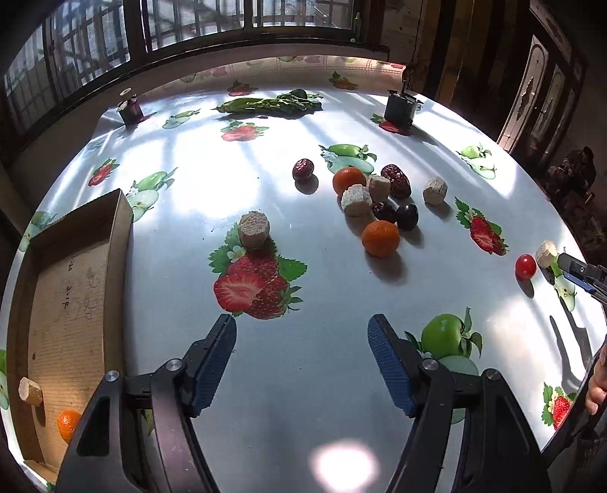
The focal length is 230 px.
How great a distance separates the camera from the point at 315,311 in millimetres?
163

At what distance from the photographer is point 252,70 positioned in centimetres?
44.4

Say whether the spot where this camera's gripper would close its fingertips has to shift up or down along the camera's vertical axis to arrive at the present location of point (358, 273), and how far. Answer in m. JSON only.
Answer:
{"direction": "up", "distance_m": 0.020}

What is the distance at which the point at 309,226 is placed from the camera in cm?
20.7

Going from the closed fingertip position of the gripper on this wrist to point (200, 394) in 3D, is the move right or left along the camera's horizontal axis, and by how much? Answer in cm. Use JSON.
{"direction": "left", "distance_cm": 3.5}

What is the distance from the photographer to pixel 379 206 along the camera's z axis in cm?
19.7

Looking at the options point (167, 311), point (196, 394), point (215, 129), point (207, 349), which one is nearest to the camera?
point (196, 394)

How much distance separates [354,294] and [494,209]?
10.16 inches

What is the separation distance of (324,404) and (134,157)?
0.426m

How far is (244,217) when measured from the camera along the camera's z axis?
189 mm

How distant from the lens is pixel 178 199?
0.226 meters

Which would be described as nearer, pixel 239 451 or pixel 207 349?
pixel 207 349

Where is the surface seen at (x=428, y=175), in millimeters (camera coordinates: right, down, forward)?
(168, -107, 267)

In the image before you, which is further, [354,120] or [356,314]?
[354,120]

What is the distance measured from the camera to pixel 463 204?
239 mm

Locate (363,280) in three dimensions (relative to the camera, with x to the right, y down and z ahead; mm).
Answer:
(48, 20, 178)

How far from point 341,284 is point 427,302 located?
7.4 cm

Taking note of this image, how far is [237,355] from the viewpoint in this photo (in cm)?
14.3

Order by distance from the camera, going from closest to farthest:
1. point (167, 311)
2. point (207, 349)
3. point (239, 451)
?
point (207, 349), point (239, 451), point (167, 311)

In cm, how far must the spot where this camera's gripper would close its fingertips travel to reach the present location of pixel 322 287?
4.8

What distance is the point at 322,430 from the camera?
11.6cm

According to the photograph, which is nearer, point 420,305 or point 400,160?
point 420,305

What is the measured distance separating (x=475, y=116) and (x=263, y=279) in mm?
1597

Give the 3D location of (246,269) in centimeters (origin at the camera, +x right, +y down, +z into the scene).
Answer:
(-4.5, 1.1, 18.2)

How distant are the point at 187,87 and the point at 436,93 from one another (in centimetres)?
127.2

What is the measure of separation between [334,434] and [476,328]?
0.144m

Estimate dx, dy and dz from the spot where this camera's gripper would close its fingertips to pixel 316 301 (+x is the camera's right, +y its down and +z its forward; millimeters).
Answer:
(10, -1, 37)
